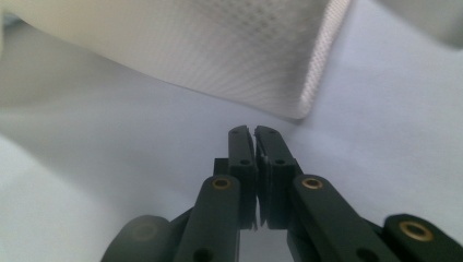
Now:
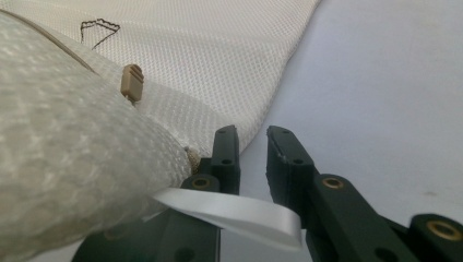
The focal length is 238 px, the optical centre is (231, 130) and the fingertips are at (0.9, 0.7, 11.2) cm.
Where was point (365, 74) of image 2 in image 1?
[418, 57]
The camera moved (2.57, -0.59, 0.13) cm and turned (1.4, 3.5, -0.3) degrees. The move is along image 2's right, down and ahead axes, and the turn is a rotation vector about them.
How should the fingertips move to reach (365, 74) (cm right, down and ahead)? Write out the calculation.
Match in image 1: (418, 57)
Lens distortion: small
With the camera's turn undone = (418, 57) rotated by (-1.4, -3.5, 0.3) degrees = (395, 67)
Parallax in x = 395 - 365 = 30 px
Pixels from centre = 395 - 231 = 164 px
Depth = (focal length * move right - pixels from centre * move ahead) / parallax = (238 * 2.57 - 164 * 0.13) / 30 = (611.66 - 21.32) / 30 = 590.34 / 30 = 19.7 cm
Right of the camera = (x - centre x) * depth / focal length = (365 - 231) * 19.7 / 238 = 11.1 cm
Down from the camera = (y - centre y) * depth / focal length = (74 - 130) * 19.7 / 238 = -4.6 cm
From the fingertips = (right, down, depth) - fingertips = (11.1, -4.6, 19.7) - (0.9, 0.7, 11.2) = (10.2, -5.3, 8.5) cm
Would the fingertips close on that exact spot? no
